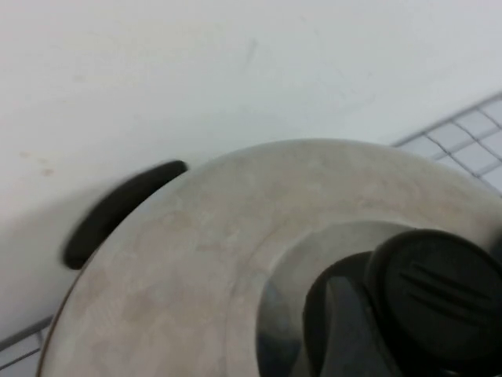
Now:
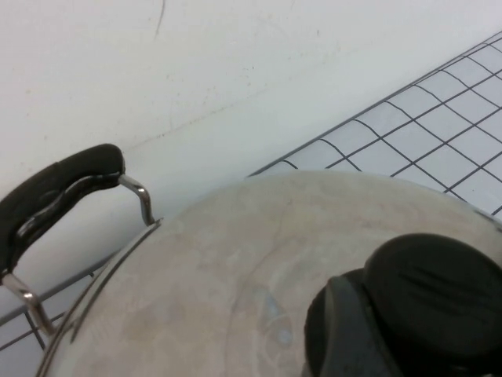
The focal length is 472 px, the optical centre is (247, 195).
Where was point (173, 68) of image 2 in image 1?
[247, 101]
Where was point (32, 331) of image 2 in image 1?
hidden
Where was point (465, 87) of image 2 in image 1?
[498, 123]
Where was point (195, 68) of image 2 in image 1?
[264, 102]
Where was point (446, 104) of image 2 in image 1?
[479, 138]
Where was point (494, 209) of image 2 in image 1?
out of view
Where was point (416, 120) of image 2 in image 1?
[451, 152]
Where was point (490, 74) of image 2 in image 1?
out of view
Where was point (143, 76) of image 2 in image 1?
[222, 107]
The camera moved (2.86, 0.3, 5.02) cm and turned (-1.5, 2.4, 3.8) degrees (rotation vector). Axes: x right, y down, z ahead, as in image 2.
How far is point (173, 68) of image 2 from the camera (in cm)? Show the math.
In image 1: (247, 101)
Lens distortion: small
Corrected for the turn = (247, 101) rotated by (1.5, -2.4, -3.8) degrees = (220, 89)
Shift in x = 220 - 173 = 47 px
Pixels from centre = 220 - 247 = -27 px
Depth = (focal length · move right - pixels from centre · move ahead) / shift = (472 · 2.86 - (-27) · 5.02) / 47 = (1349.92 - (-135.54)) / 47 = 1485.46 / 47 = 31.6 cm
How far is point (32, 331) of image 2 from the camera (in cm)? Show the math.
In image 1: hidden, so can't triangulate
Estimated depth ≈ 34.2 cm
